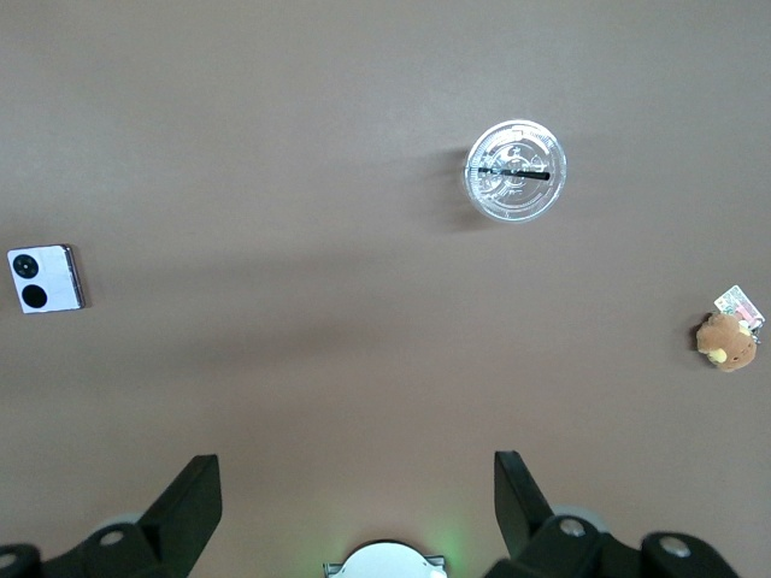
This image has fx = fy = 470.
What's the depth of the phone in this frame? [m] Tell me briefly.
The phone sits 0.588 m from the camera.
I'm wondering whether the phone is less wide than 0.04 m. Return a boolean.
False
